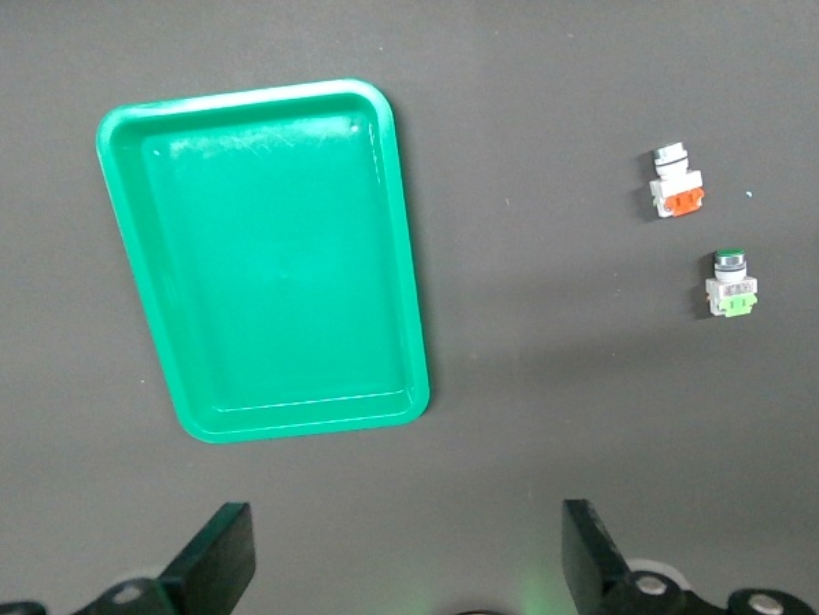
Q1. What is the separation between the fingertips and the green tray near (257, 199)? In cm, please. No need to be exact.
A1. 43 cm.

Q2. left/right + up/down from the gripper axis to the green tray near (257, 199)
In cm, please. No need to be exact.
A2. Left by 17 cm; up by 16 cm.

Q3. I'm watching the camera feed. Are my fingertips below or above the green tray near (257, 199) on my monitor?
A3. Below.

